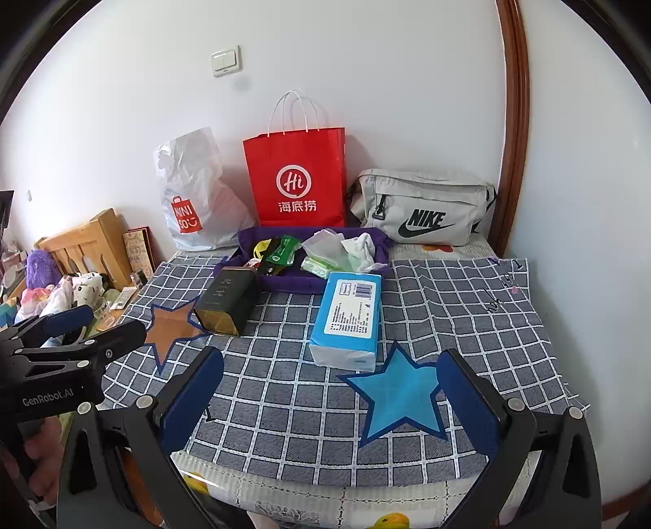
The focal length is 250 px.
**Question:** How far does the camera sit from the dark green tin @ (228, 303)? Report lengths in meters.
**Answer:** 0.381

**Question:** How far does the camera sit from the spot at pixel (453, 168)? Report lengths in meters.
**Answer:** 0.612

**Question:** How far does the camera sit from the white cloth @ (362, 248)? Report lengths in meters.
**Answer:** 0.517

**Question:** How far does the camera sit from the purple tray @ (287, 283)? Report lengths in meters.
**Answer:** 0.469

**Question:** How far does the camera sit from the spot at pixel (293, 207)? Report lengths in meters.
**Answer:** 0.606

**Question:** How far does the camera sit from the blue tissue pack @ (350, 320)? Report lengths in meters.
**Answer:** 0.350

